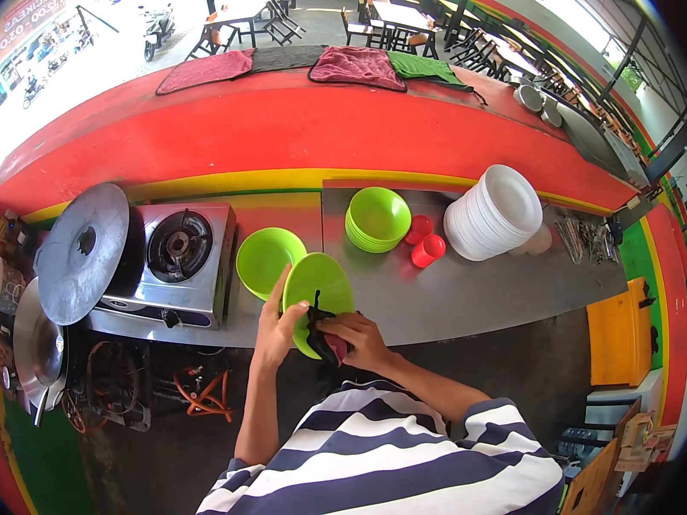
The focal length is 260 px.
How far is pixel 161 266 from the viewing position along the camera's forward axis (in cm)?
61.4

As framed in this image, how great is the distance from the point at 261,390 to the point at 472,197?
70.1 cm

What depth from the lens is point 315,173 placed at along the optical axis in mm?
782

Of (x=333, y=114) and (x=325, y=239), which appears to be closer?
(x=333, y=114)

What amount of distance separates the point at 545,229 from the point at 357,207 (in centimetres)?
80.7

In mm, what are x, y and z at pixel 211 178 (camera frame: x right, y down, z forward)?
(-447, -273, 793)

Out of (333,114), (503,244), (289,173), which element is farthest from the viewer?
(289,173)

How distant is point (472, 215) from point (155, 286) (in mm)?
923

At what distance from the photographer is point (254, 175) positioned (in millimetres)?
797

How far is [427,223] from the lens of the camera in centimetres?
76.9

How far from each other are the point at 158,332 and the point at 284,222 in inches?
21.59

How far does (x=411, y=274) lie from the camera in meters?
0.866

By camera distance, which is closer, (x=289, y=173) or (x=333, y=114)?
(x=333, y=114)

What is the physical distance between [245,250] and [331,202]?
1.158ft

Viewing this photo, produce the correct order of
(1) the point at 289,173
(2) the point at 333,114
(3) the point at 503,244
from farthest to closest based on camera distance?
1. (1) the point at 289,173
2. (3) the point at 503,244
3. (2) the point at 333,114

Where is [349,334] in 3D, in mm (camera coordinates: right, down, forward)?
(10, 126, 416)

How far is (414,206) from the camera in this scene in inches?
40.35

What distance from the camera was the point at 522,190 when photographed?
62.6 centimetres

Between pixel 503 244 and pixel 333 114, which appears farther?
pixel 503 244

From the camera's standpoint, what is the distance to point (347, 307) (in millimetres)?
488

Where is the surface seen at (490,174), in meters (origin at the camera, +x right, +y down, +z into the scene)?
(0.409, -0.227, 0.621)

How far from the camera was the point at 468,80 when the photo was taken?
65.5 centimetres

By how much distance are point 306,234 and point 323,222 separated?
0.069 meters
